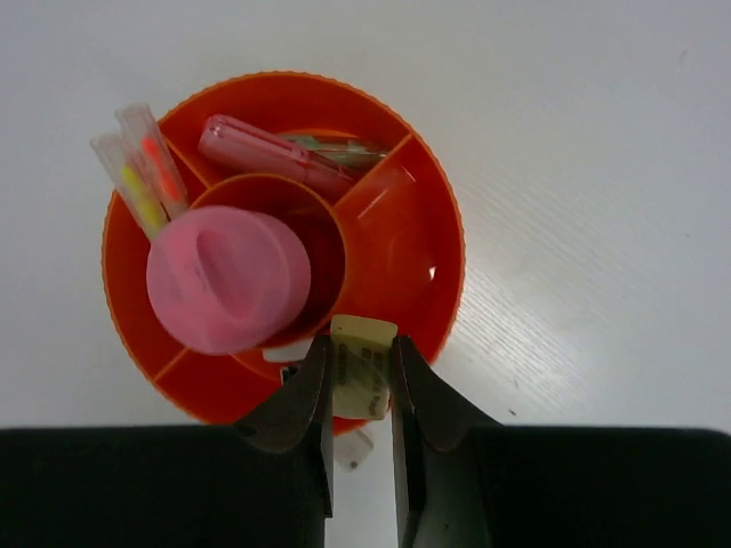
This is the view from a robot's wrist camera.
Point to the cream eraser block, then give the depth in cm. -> <362, 365>, 13.8 cm
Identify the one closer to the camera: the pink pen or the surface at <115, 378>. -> The pink pen.
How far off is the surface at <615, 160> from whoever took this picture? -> 26.1 cm.
